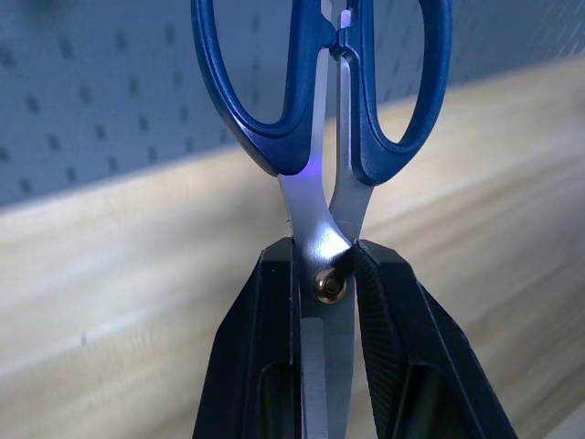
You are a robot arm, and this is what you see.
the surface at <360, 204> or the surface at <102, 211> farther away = the surface at <102, 211>
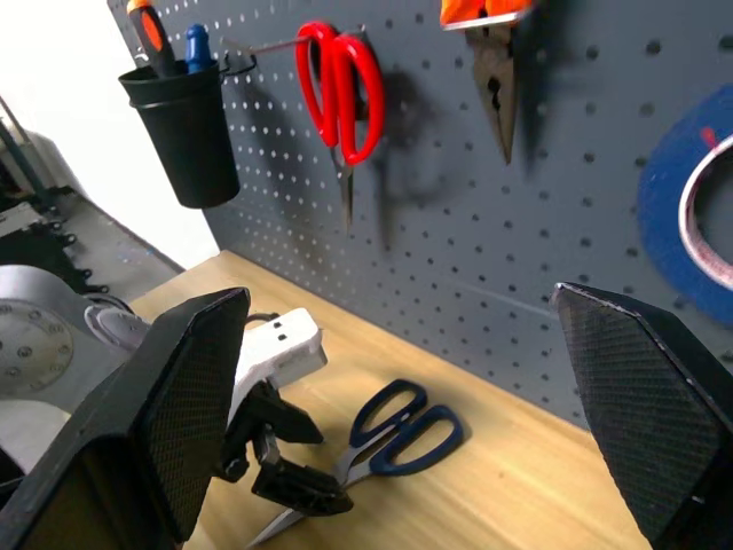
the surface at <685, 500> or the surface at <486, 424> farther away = the surface at <486, 424>
